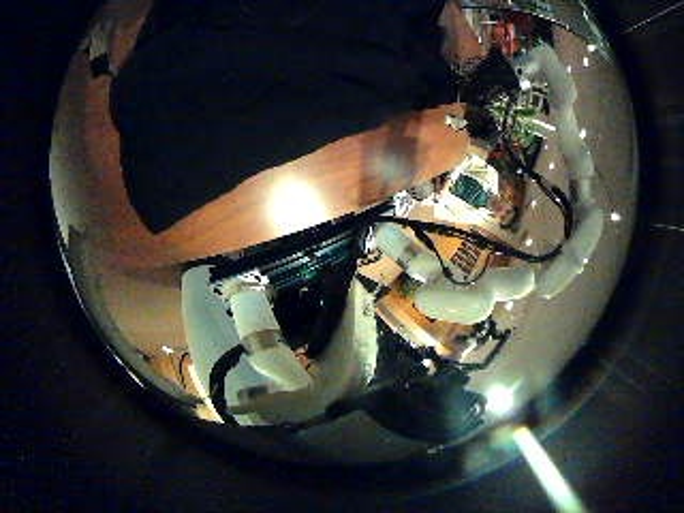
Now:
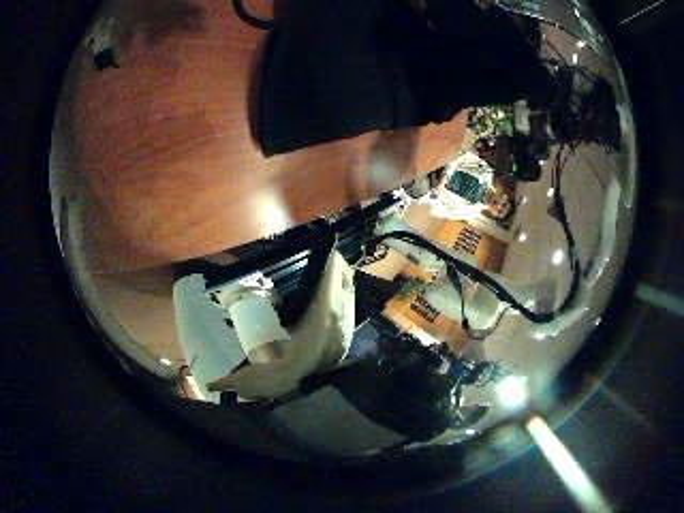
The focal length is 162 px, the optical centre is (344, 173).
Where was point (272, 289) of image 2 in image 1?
[268, 285]
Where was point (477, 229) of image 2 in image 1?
[482, 231]
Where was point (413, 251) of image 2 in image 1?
[402, 257]
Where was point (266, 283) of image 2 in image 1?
[262, 280]
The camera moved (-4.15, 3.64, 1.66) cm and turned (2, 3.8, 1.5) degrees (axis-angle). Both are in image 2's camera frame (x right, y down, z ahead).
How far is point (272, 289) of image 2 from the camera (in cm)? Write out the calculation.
In image 1: (268, 285)
Lens distortion: too large to triangulate
Depth ≈ 28.7 cm
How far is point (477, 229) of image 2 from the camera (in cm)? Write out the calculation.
In image 1: (482, 231)
Lens distortion: too large to triangulate
Depth ≈ 431.5 cm
